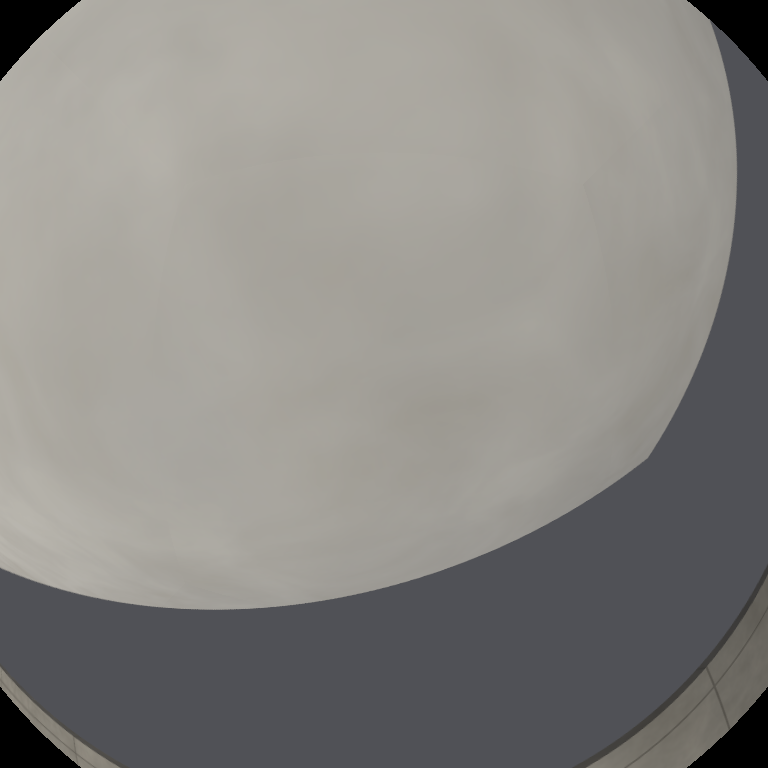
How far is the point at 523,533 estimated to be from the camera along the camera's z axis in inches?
29.44

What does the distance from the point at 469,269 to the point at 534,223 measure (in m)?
0.086

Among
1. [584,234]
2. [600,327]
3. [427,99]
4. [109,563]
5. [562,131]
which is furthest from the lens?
[109,563]

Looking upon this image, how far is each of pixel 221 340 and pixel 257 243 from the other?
0.297ft

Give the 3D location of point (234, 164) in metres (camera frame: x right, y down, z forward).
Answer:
(-0.108, -0.159, 0.153)

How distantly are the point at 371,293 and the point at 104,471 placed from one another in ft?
1.432

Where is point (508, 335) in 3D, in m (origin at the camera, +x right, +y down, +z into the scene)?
(0.136, -0.053, 0.300)

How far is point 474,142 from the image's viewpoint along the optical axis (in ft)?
0.583

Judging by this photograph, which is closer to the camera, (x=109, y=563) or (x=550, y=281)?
(x=550, y=281)

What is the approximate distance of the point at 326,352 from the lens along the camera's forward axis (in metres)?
0.263

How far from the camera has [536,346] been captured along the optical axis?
0.320 m

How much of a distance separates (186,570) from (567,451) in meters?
0.871

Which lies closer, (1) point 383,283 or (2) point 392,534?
(1) point 383,283

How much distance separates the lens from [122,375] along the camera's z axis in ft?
0.705

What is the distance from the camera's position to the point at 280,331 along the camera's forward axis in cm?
24.0

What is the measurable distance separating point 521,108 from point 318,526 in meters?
0.595

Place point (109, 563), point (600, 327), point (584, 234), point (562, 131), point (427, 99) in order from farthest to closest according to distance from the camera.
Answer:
1. point (109, 563)
2. point (600, 327)
3. point (584, 234)
4. point (562, 131)
5. point (427, 99)

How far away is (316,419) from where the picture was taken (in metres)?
0.304

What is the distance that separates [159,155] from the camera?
0.126 meters

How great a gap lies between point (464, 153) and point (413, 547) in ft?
2.191

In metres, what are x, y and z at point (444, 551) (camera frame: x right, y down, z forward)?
(0.150, 0.415, 0.639)

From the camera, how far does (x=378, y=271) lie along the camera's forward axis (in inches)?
9.08
